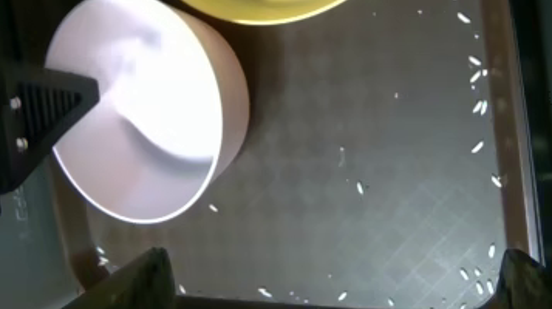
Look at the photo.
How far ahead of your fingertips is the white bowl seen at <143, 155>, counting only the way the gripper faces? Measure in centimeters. 19.3 centimeters
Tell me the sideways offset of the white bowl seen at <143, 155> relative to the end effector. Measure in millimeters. Left 115 millimeters
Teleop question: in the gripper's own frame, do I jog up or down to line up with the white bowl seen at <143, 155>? Down
